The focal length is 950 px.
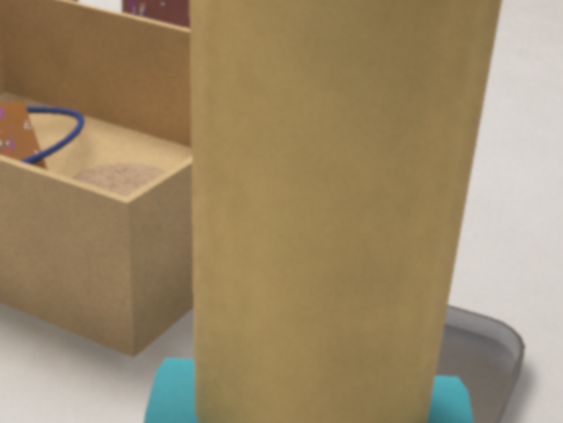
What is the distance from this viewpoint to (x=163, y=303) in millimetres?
662

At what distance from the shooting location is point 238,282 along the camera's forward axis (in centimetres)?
26.8

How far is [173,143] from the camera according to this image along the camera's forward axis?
3.093 feet

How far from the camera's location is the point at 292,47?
0.734ft

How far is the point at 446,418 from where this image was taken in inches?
13.15

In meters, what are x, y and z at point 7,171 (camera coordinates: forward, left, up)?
(0.633, 0.181, 0.026)

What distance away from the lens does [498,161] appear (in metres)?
0.951

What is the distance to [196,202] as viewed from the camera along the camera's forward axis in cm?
28.0

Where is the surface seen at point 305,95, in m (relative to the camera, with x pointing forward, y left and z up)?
(0.229, -0.006, 0.028)

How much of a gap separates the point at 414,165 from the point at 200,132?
0.060 metres

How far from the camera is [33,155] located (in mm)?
802

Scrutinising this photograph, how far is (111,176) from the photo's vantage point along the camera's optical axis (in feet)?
2.841

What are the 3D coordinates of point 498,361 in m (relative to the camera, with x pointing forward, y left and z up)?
(0.655, -0.152, -0.105)
